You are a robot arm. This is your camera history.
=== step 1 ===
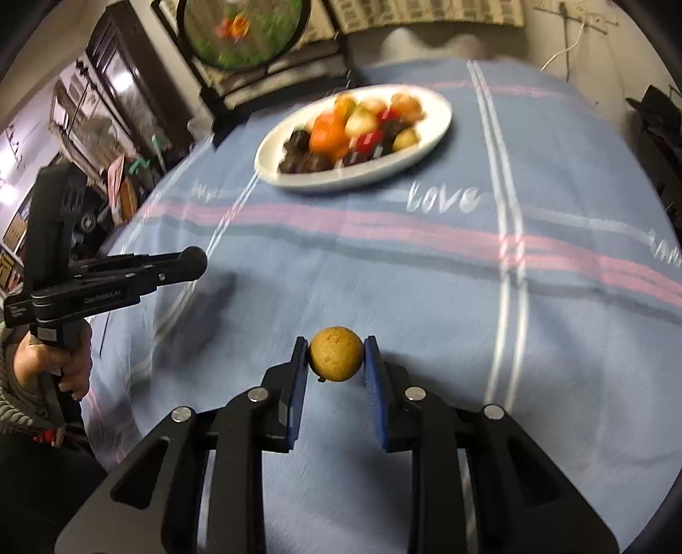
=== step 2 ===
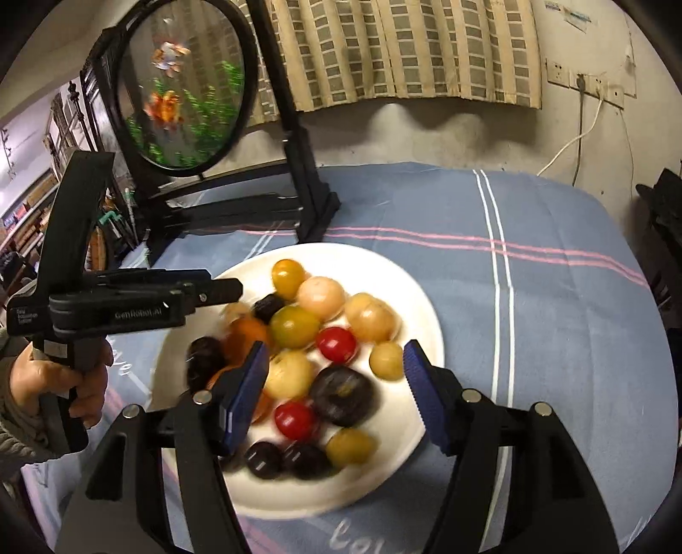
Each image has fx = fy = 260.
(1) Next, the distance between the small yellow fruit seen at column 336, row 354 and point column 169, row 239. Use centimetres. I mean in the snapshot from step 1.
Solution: 36 cm
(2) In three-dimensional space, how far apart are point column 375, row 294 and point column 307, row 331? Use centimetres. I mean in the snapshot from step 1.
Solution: 6 cm
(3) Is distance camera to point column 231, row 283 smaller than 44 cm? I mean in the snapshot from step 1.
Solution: yep
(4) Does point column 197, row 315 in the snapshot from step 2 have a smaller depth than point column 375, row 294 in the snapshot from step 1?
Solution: nope
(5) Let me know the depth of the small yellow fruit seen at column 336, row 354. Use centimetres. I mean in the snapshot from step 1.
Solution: 11 cm
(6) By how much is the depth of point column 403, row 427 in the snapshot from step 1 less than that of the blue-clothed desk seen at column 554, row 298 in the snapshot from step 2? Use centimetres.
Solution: 11 cm
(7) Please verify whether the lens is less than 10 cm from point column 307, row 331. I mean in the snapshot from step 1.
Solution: nope
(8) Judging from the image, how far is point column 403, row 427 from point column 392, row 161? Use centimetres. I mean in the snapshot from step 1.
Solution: 21 cm
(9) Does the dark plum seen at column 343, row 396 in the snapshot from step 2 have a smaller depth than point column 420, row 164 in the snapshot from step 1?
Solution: yep
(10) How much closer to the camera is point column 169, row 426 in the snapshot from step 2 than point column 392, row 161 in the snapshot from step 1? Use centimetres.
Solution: 16 cm
